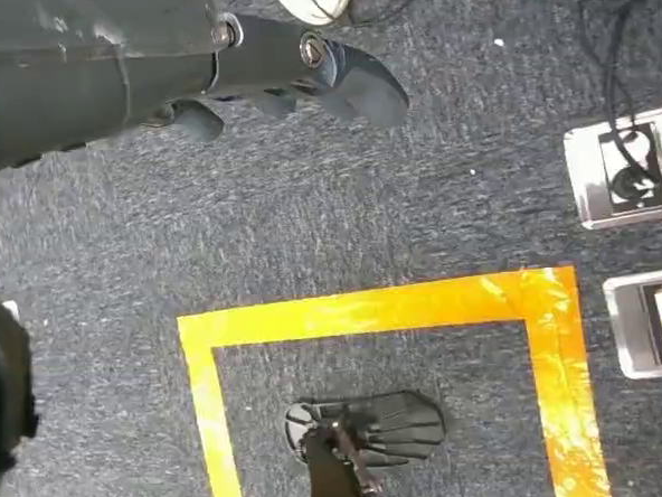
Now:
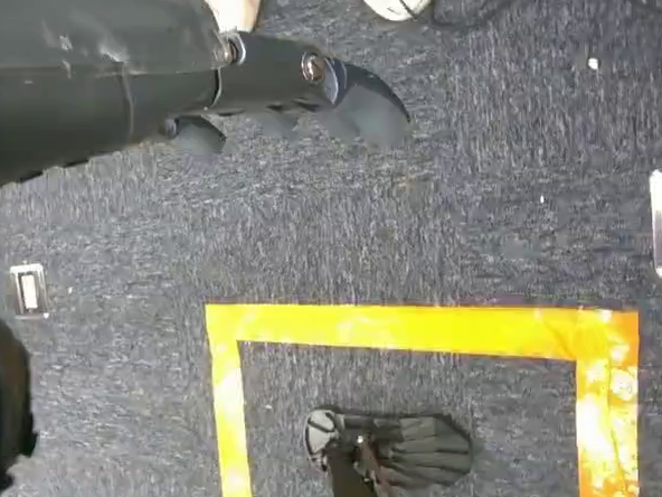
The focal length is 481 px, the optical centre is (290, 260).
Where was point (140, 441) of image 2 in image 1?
[129, 464]
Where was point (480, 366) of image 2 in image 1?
[439, 338]
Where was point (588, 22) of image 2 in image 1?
[489, 6]
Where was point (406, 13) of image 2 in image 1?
[327, 18]
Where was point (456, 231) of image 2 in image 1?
[400, 212]
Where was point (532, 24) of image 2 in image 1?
[441, 13]
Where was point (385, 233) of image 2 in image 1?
[335, 223]
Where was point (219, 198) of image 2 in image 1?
[178, 212]
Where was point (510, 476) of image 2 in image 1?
[482, 440]
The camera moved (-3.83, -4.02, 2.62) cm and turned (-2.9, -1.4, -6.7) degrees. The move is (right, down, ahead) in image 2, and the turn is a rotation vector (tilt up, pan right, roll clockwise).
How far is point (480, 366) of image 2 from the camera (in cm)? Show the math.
Same point in image 1: (439, 338)
Lens distortion: small
Without the rotation = (439, 338) rotated by (2.9, 1.4, 6.7) degrees = (442, 331)
Shift in x = 442 − 480 = -38 px
Pixels from centre = 442 − 290 = 152 px
Depth = (focal length × move right − pixels from centre × move ahead) ÷ shift = (481 × (-3.83) − 152 × 2.62) ÷ (-38) = (-1842.23 − 398.24) ÷ (-38) = -2240.47 ÷ (-38) = 59.0 cm
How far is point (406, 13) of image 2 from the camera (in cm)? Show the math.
Same point in image 1: (327, 18)
Lens distortion: small
Without the rotation = (327, 18) rotated by (2.9, 1.4, 6.7) degrees = (370, -7)
Shift in x = 370 − 406 = -36 px
Pixels from centre = 370 − 290 = 80 px
Depth = (focal length × move right − pixels from centre × move ahead) ÷ shift = (481 × (-3.83) − 80 × 2.62) ÷ (-36) = (-1842.23 − 209.6) ÷ (-36) = -2051.83 ÷ (-36) = 57.0 cm
